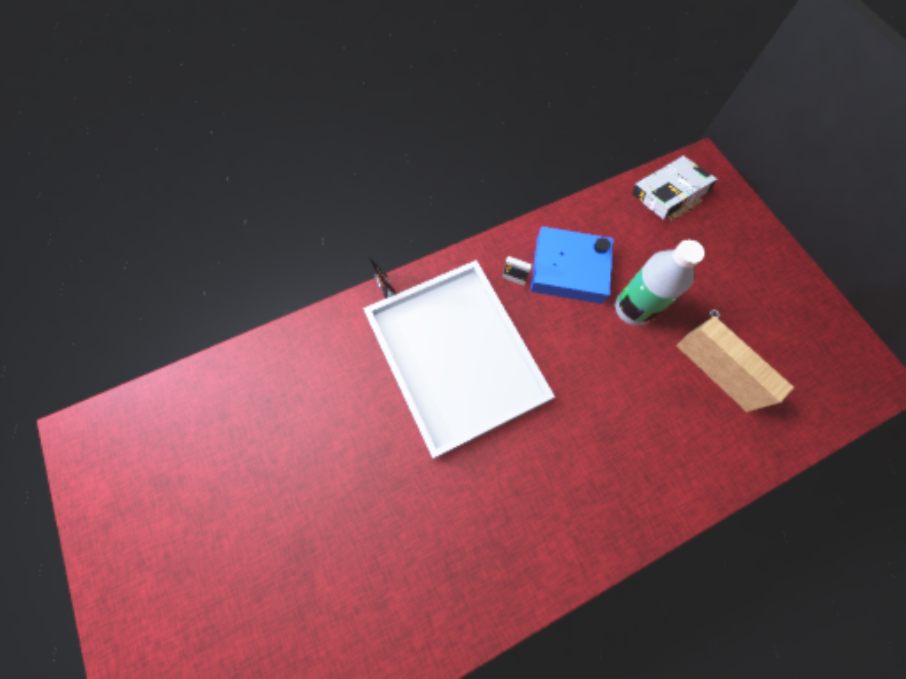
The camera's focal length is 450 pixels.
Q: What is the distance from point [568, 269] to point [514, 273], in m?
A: 0.08
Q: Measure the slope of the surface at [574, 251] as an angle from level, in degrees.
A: 0
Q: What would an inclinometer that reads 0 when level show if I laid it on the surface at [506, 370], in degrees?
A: 0
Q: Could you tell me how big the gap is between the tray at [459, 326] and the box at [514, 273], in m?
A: 0.03
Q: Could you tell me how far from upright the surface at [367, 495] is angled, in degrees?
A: 90
